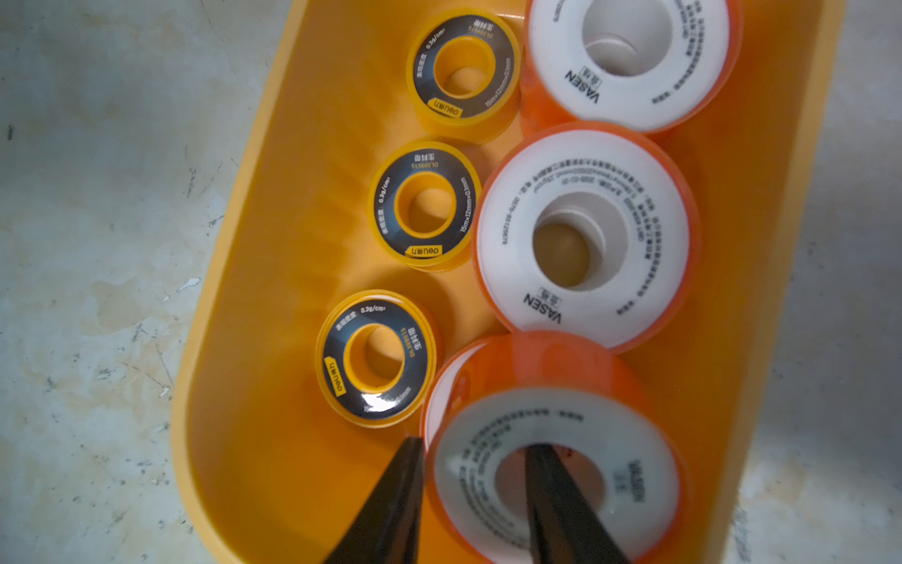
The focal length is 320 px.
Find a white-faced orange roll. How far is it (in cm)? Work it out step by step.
Pixel: (543, 386)
Endpoints: (428, 449), (669, 443)
Span in the image = sqrt((669 - 428)^2 + (449 - 443)^2) = 241 px
True span ≈ 5.9 cm
Distance from the camera = focal length * true span / span in the image = 320 * 5.9 / 241 = 7.8 cm
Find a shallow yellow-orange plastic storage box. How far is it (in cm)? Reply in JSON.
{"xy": [277, 468], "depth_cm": 11.5}
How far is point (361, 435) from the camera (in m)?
0.143
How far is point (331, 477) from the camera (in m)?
0.123
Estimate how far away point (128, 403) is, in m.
0.175
